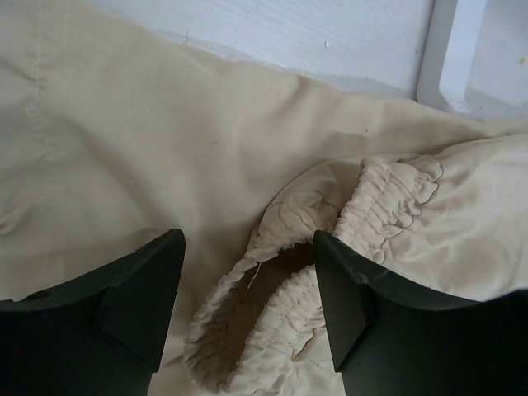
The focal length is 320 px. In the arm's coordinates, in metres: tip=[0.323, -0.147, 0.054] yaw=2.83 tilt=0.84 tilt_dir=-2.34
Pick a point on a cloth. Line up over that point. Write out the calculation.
Cloth: at (136, 135)
Spot straight below the gripper: (234, 226)
Offset right in the image ≈ -0.047 m
Offset up in the image ≈ 0.047 m
Image right, in the arm's axes = (cos(yaw), sin(yaw)) = (cos(2.83), sin(2.83)) = (-0.952, 0.307)
Image up, in the arm's axes = (-sin(yaw), cos(yaw)) = (-0.307, -0.952)
Move = offset right × image right + offset up × image up = -0.047 × (-0.952, 0.307) + 0.047 × (-0.307, -0.952) = (0.030, -0.059) m
Target = tip + move = (0.323, -0.147) + (0.030, -0.059) = (0.353, -0.206) m
Distance to move = √(0.030² + (-0.059)²) = 0.066 m
Lined up before the move (within 0.02 m)? 0.066 ≥ 0.02, so no
